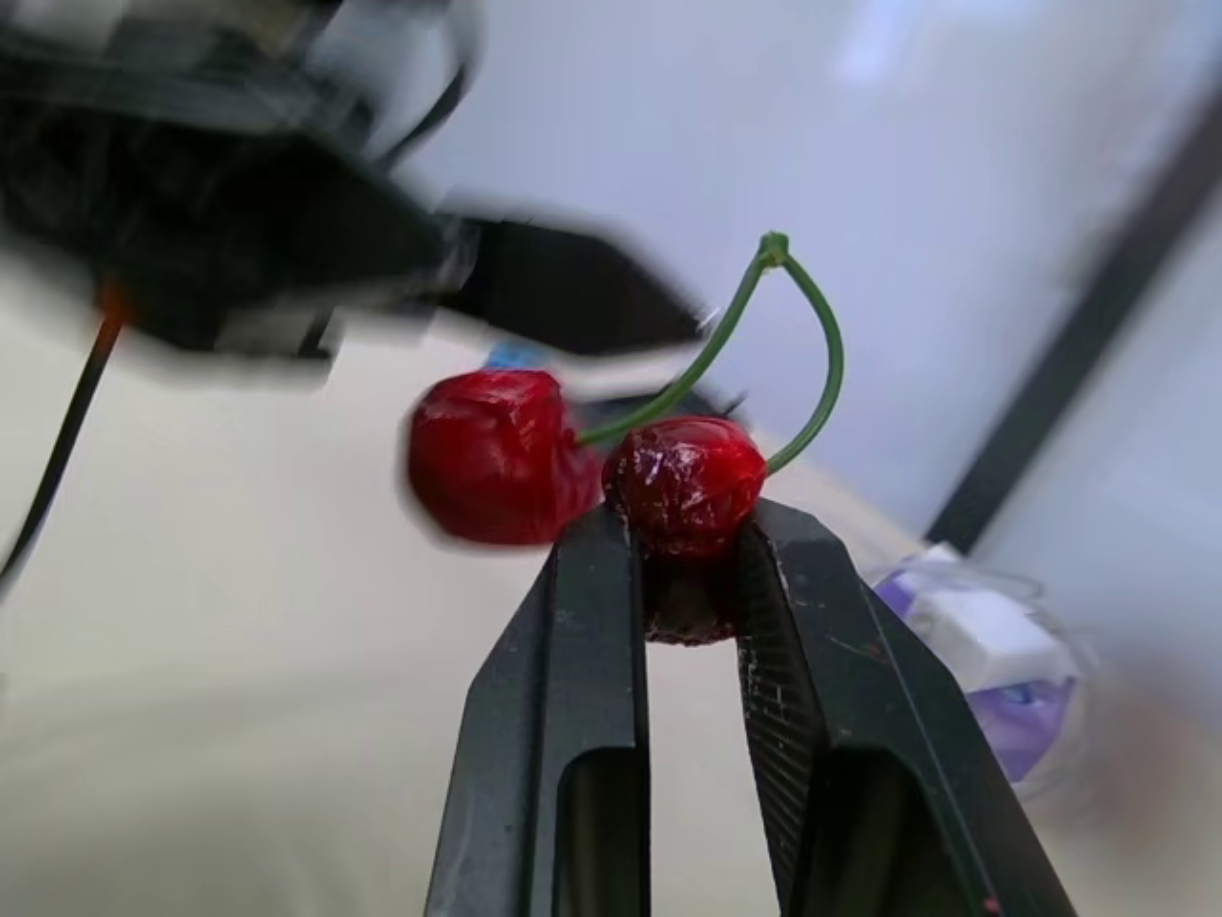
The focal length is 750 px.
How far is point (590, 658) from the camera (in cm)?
6.4
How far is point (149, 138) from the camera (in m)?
0.103
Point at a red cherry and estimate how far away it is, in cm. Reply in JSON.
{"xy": [499, 469], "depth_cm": 9.3}
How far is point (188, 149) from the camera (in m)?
0.105
